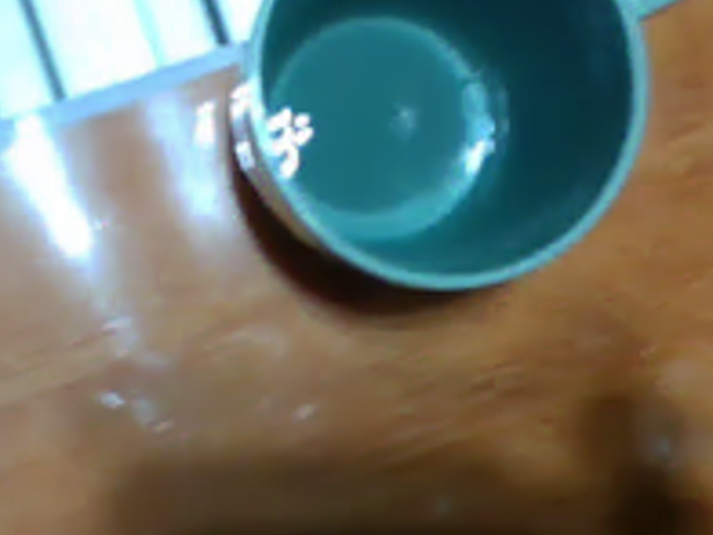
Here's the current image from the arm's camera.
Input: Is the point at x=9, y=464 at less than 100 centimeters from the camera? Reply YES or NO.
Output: YES
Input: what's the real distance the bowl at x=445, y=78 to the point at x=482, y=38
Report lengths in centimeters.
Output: about 2.0 centimeters
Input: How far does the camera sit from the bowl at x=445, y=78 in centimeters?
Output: about 44.1 centimeters
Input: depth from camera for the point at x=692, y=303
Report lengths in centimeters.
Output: about 45.3 centimeters
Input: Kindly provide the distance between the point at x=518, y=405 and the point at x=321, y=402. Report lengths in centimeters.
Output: about 5.3 centimeters
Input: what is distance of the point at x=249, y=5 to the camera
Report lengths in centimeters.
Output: about 44.0 centimeters
